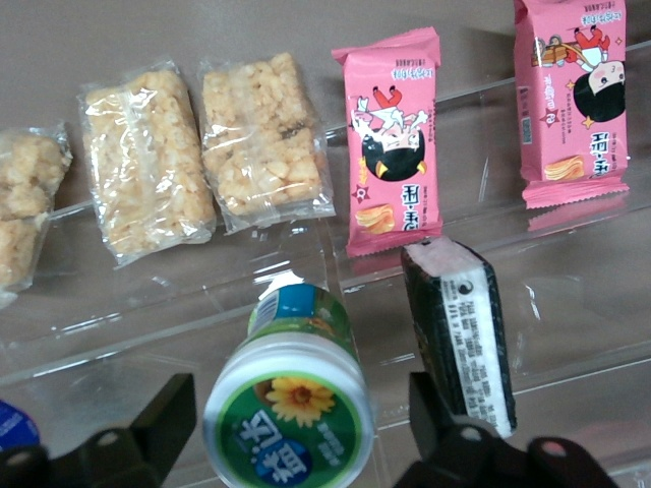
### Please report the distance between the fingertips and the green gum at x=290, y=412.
4 cm

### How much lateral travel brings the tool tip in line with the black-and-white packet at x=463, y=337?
right 6 cm

